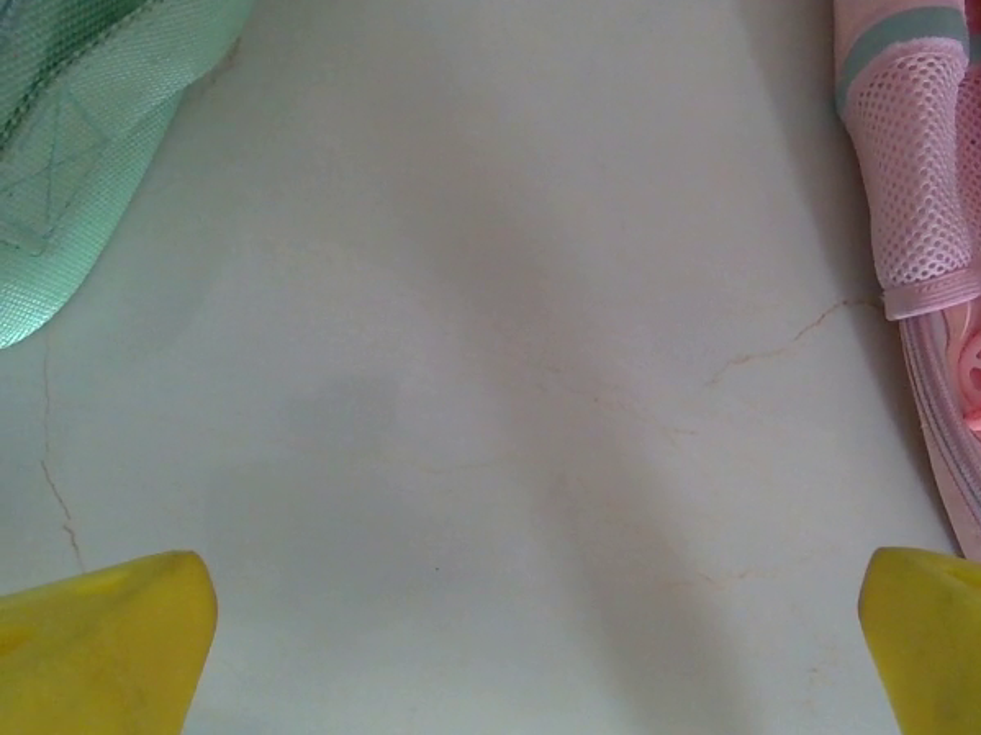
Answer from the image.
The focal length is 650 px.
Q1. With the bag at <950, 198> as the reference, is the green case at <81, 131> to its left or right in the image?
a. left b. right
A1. a.

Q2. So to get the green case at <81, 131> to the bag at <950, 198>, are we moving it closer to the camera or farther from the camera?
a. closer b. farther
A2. b.

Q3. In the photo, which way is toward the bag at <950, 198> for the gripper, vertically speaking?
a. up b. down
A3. a.

